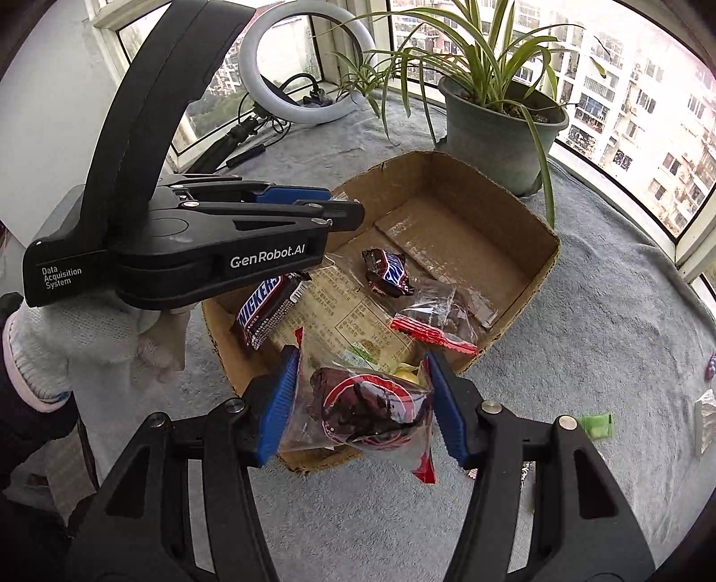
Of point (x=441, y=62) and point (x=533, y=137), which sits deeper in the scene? point (x=441, y=62)
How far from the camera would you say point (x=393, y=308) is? around 18.2 cm
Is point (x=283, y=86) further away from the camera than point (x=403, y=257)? yes
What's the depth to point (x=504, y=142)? around 21.8 cm
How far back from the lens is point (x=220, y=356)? around 16.2 cm
